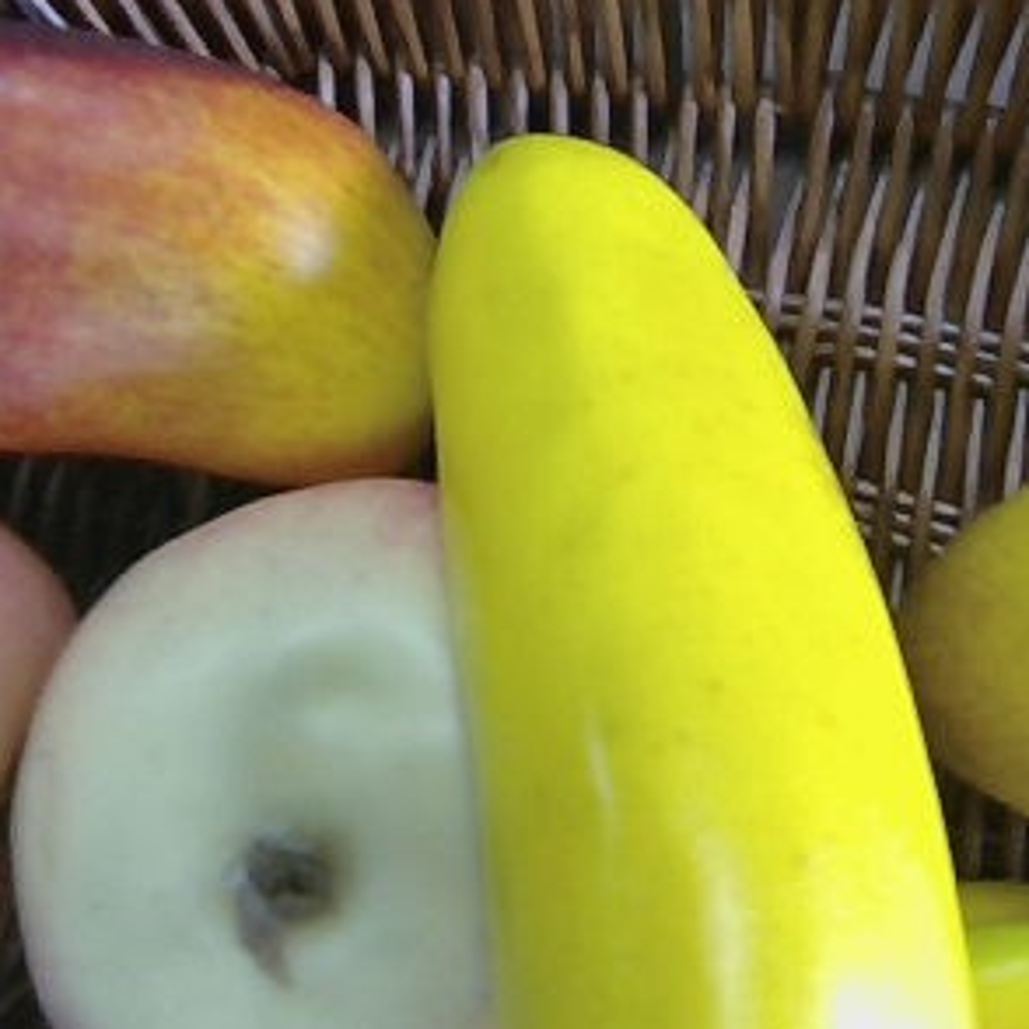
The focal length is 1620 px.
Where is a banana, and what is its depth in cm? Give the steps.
Position in the image: (666, 677)
Endpoints: (463, 678), (895, 635)
Size in pixels = sqrt((895 - 463)^2 + (678 - 635)^2) = 434 px
Actual size ≈ 3.6 cm
Depth = focal length * actual size / size in pixels = 1620 * 3.6 / 434 = 13.4 cm
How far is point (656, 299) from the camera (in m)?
0.154
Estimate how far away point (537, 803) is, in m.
0.122
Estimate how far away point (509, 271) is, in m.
0.161
